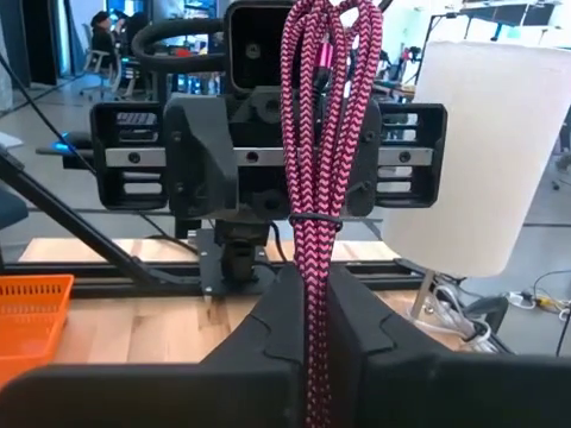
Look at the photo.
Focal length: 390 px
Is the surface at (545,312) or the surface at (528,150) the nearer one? surface at (528,150)
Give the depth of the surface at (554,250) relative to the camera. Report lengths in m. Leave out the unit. 3.12
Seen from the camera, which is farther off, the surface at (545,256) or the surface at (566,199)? surface at (566,199)
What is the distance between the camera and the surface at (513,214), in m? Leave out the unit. 0.44
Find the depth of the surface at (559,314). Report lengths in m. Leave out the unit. 2.32
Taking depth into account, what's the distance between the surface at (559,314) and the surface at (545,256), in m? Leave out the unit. 0.83
